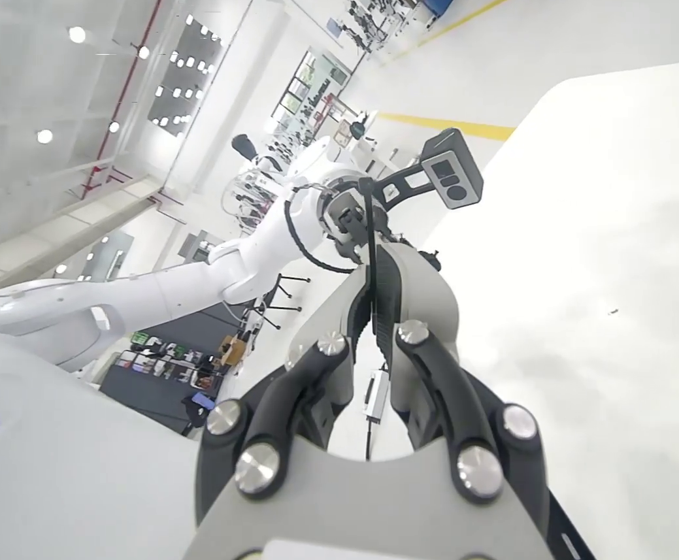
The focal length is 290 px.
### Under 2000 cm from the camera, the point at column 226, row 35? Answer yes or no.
Yes.

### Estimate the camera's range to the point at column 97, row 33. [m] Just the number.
5.187

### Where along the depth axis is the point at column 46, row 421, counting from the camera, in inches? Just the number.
12.3

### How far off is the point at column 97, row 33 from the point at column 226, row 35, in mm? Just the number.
2388

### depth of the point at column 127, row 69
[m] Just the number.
6.176

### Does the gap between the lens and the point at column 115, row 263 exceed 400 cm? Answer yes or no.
Yes.

